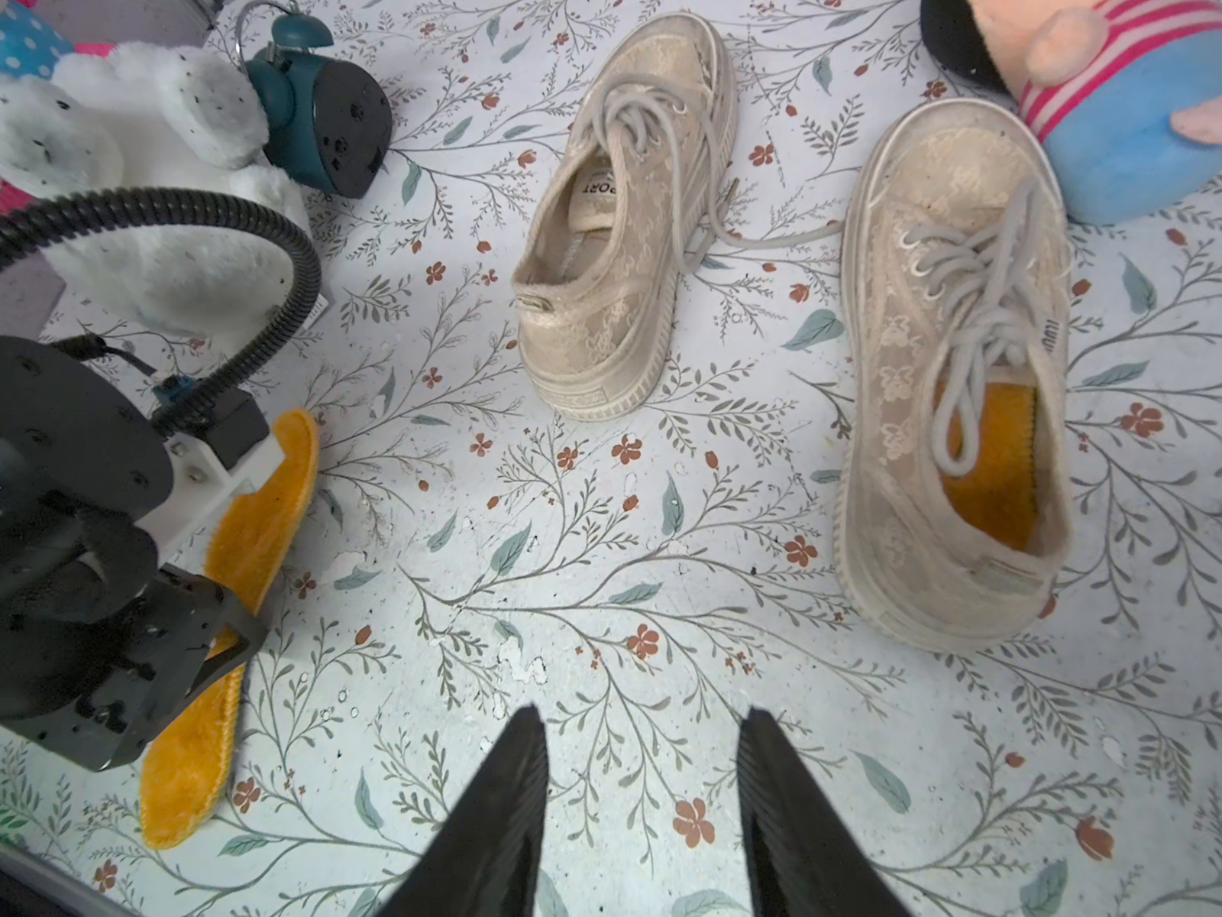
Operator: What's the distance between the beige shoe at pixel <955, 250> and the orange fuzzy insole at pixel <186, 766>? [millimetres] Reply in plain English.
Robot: A straight line from the beige shoe at pixel <955, 250> to the orange fuzzy insole at pixel <186, 766> would be 451 mm long.
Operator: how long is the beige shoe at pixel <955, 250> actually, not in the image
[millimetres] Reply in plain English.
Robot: The maximum extent of the beige shoe at pixel <955, 250> is roughly 240 mm.
